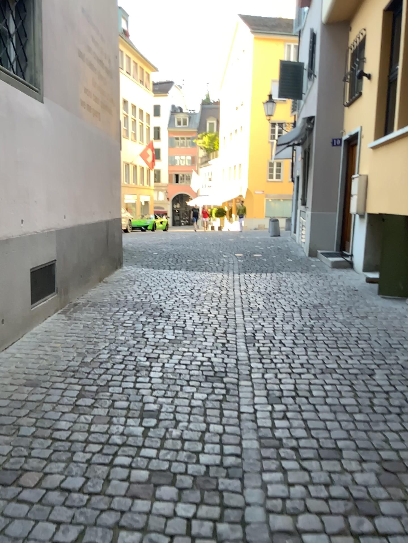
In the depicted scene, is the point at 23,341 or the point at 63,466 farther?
the point at 23,341

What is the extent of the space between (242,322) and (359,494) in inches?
112

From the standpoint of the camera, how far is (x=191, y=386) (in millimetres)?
3129

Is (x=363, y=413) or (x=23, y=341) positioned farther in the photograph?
(x=23, y=341)

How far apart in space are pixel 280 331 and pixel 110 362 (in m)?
1.79

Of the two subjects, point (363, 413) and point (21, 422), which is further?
point (363, 413)

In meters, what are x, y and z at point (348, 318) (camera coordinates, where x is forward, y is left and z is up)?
(4.89, -1.58, -0.57)

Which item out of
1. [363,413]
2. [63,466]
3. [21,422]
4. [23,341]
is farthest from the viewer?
[23,341]

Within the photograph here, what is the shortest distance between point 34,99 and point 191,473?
3325mm

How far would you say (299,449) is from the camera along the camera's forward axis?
235 centimetres

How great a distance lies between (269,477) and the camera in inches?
83.3

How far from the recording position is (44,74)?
420 cm

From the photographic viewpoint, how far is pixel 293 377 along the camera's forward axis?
332 cm

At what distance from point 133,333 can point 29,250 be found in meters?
1.21

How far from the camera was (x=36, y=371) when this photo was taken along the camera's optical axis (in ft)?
10.6

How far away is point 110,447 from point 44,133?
306cm

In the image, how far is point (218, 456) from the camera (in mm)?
2285

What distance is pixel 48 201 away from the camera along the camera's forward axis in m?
4.40

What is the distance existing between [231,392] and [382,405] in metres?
0.96

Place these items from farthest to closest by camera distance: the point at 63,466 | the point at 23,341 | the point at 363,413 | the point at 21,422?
the point at 23,341, the point at 363,413, the point at 21,422, the point at 63,466

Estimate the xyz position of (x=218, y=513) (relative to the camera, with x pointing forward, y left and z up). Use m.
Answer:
(1.85, -0.06, -1.02)

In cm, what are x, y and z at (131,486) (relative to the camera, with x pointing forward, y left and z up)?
(200, 32, -98)

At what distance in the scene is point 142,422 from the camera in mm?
2586
